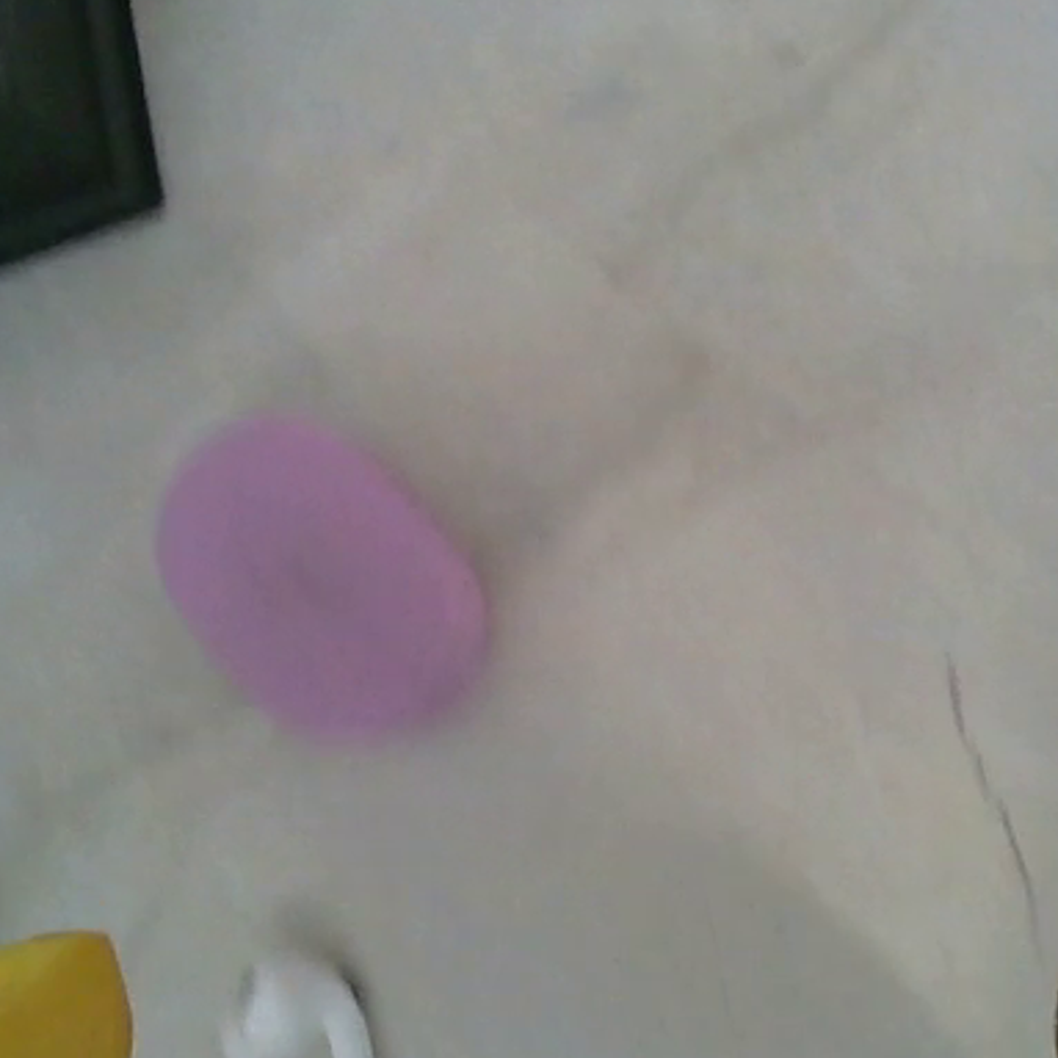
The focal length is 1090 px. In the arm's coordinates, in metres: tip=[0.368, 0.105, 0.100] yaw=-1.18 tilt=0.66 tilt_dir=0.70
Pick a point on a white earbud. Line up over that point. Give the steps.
White earbud: pixel (305, 1031)
Where the gripper would land: (712, 880)
Offset right in the picture ≈ -0.068 m
Offset up in the picture ≈ -0.025 m
Picture right, in the arm's axes = (cos(yaw), sin(yaw)) = (cos(-1.18), sin(-1.18)) = (0.381, -0.925)
Picture up, in the arm's axes = (-sin(yaw), cos(yaw)) = (0.925, 0.381)
Move = offset right * picture right + offset up * picture up = -0.068 * (0.381, -0.925) + (-0.025) * (0.925, 0.381) = (-0.049, 0.053) m
New position = tip + move = (0.368, 0.105) + (-0.049, 0.053) = (0.319, 0.158) m
Length of the move = sqrt((-0.049)^2 + 0.053^2) = 0.072 m
Lined up already (within 0.02 m)? 0.072 >= 0.02, so no
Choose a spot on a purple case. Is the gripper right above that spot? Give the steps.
Purple case: pixel (316, 575)
Where the gripper would land: (712, 880)
Offset right in the picture ≈ -0.060 m
Offset up in the picture ≈ 0.049 m
Picture right, in the arm's axes = (cos(yaw), sin(yaw)) = (cos(-1.18), sin(-1.18)) = (0.381, -0.925)
Picture up, in the arm's axes = (-sin(yaw), cos(yaw)) = (0.925, 0.381)
Move = offset right * picture right + offset up * picture up = -0.060 * (0.381, -0.925) + 0.049 * (0.925, 0.381) = (0.022, 0.074) m
New position = tip + move = (0.368, 0.105) + (0.022, 0.074) = (0.390, 0.179) m
Length of the move = sqrt(0.022^2 + 0.074^2) = 0.077 m
Lined up (within 0.02 m)? 0.077 >= 0.02, so no
